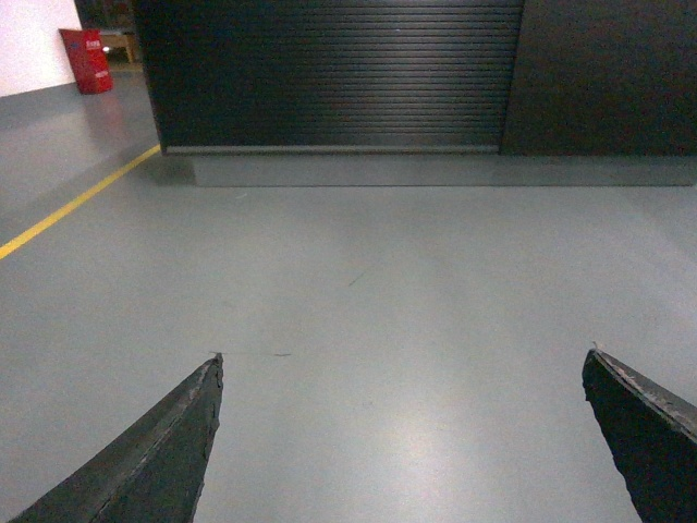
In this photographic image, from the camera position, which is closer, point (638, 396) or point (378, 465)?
point (638, 396)

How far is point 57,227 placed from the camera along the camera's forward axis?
1.55m

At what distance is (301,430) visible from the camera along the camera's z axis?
0.80m

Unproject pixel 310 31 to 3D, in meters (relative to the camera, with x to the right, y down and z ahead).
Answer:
(-0.167, -0.842, 1.535)

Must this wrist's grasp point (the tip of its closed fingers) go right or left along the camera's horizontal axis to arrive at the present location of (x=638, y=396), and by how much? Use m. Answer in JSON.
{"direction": "right", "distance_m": 0.043}

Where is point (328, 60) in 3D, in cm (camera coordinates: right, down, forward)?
(-10.9, -76.1, 158.5)

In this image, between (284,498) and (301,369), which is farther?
(301,369)

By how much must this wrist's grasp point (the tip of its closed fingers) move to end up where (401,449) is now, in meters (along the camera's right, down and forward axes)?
(0.067, 0.294, 0.668)

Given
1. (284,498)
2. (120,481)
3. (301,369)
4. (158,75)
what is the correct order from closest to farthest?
(120,481)
(284,498)
(301,369)
(158,75)

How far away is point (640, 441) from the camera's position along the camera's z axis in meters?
0.08

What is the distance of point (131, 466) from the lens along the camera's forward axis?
69mm

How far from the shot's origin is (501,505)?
0.68m

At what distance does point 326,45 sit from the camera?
155.9 centimetres

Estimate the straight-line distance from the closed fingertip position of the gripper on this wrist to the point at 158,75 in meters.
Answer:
1.86

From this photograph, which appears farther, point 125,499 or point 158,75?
point 158,75

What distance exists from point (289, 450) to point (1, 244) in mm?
1308

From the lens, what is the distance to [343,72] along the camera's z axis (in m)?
1.60

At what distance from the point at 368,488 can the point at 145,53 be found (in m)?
1.62

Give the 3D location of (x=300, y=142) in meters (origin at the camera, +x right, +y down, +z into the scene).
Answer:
(-0.231, -0.506, 1.732)

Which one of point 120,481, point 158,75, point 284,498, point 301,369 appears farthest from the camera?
point 158,75

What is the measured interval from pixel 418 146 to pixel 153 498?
1754 mm

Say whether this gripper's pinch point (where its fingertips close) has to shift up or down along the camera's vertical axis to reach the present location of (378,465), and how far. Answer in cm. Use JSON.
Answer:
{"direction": "down", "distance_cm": 31.1}

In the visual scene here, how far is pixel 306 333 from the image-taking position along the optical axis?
102.5 centimetres

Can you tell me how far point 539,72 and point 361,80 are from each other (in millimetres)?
645

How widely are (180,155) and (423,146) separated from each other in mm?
975

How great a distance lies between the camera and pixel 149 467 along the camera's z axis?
72 millimetres

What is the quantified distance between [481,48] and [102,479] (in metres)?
1.76
